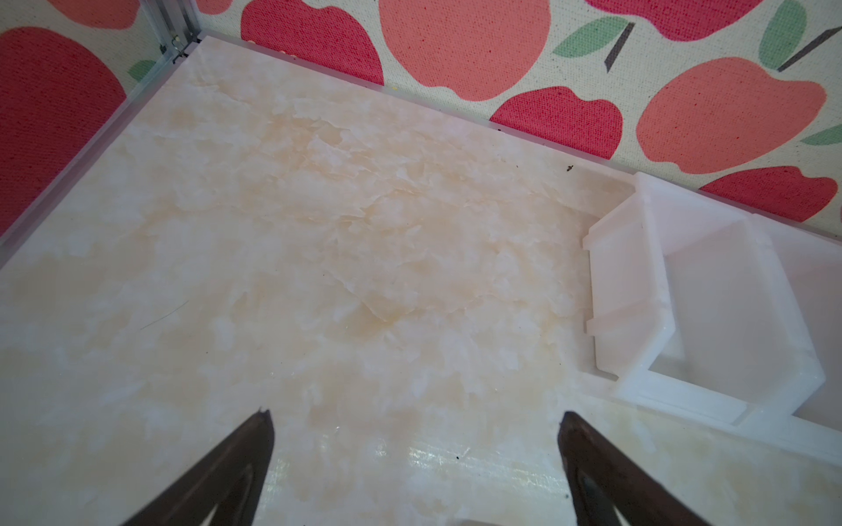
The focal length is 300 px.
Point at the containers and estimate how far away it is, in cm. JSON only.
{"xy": [624, 292], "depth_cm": 25.3}
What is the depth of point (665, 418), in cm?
25.7
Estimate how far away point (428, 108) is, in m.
0.37
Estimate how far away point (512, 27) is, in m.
0.32
